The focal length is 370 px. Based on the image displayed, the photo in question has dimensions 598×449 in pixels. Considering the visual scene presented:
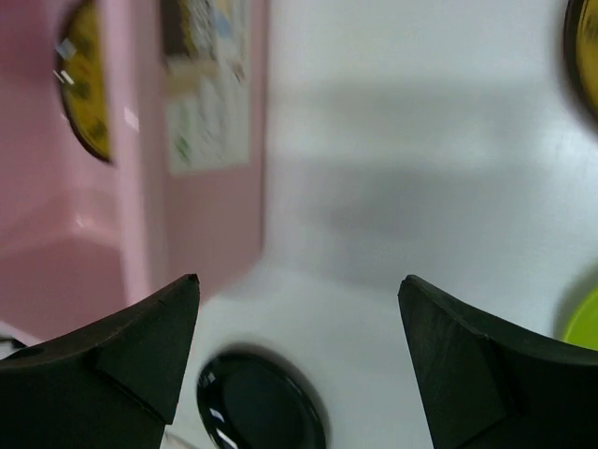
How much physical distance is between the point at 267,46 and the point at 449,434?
0.838 feet

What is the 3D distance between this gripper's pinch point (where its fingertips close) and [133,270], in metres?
0.089

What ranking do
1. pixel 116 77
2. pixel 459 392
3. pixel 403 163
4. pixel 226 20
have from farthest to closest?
1. pixel 403 163
2. pixel 226 20
3. pixel 116 77
4. pixel 459 392

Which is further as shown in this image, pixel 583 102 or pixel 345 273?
pixel 345 273

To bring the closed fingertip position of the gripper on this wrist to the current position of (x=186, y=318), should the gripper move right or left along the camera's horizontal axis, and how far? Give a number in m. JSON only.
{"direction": "left", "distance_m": 0.040}

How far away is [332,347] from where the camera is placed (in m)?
0.308

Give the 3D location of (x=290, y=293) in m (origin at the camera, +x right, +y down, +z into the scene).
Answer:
(-0.013, 0.055, 0.316)

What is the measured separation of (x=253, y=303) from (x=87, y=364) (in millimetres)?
270

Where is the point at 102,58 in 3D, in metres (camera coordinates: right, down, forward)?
(-0.188, -0.158, 0.336)

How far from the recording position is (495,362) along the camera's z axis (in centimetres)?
7.6

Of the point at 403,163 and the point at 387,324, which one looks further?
the point at 387,324

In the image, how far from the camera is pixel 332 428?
0.328 meters

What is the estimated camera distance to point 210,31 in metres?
0.200

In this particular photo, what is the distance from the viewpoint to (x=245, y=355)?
350 millimetres

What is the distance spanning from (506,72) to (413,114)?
0.184 feet

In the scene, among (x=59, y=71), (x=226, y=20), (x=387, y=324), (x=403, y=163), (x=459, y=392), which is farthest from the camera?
(x=59, y=71)

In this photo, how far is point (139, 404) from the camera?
0.094 m

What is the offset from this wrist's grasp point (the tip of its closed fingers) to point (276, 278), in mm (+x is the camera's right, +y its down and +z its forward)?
(-23, 21, 170)

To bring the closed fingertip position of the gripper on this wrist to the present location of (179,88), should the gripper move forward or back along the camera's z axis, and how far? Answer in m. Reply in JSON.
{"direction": "forward", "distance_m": 0.034}

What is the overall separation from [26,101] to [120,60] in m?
0.300

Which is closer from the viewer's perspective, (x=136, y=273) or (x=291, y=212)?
(x=136, y=273)

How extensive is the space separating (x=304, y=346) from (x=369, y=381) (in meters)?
0.062

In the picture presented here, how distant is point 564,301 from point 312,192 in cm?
17.9

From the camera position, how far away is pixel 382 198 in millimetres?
259

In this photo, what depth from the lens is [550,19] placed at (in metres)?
0.195

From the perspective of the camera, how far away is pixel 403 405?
288 millimetres

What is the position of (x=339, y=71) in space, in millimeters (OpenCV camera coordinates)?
(23, -109, 254)
